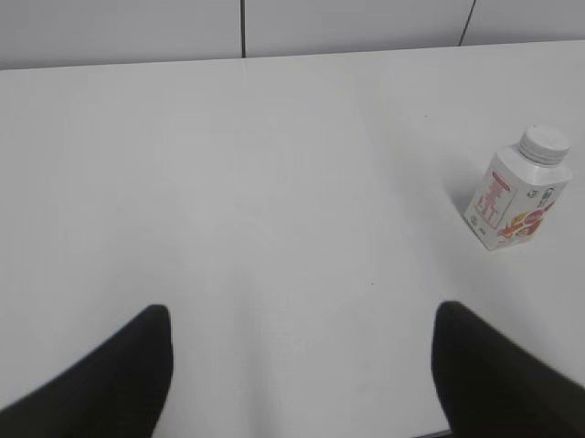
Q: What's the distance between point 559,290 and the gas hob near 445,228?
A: Gas hob not found
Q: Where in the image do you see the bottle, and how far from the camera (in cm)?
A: 512,205, 40.7 cm
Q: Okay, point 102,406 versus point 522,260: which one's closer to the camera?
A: Point 102,406
